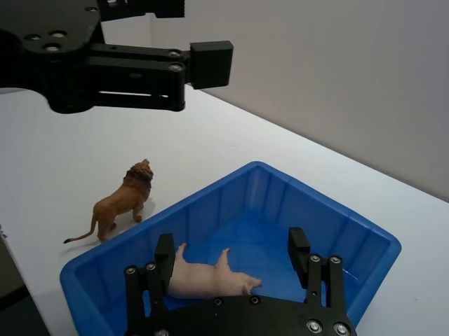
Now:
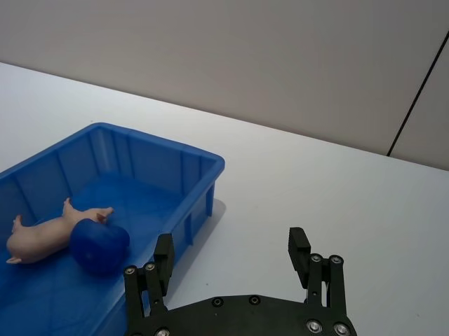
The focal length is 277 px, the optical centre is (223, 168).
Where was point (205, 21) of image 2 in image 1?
[379, 65]
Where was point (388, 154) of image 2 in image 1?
out of view
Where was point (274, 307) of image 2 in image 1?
on the gripper
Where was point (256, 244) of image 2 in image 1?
out of view
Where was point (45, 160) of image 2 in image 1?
[211, 194]
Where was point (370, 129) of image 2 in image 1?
out of view
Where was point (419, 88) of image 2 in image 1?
out of view
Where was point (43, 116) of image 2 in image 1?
[192, 131]
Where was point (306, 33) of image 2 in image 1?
out of view
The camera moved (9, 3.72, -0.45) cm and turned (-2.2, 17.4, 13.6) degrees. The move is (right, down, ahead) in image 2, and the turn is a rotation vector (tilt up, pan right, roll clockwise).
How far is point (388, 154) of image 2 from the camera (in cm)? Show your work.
Same point in image 1: out of view, so can't triangulate
Depth by eye ≈ 47.5 cm
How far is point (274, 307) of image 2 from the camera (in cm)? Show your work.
Same point in image 1: it moves with the camera, so can't triangulate
Depth by eye ≈ 10.8 cm
